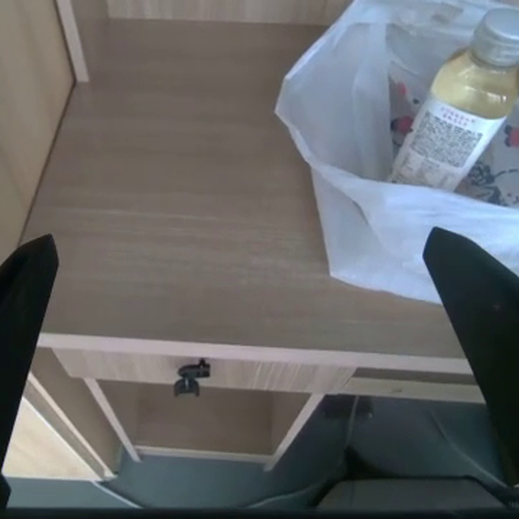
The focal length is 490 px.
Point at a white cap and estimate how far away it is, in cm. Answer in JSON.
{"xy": [509, 29], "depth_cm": 30.5}
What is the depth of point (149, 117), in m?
0.513
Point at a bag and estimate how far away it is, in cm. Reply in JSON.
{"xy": [356, 85], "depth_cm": 48.3}
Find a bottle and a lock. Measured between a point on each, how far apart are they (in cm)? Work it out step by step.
Bottle: at (480, 78), depth ≈ 32.8 cm
Lock: at (192, 372), depth ≈ 40.5 cm
Offset in the image plane ≈ 29.3 cm
Depth offset = 40.5 − 32.8 = 7.7 cm
Straight-line distance = √(offset in the image plane² + depth offset²) = √(29.3² + 7.7²) = 30.3 cm
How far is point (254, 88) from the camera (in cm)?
54.1
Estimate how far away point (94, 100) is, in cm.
52.8
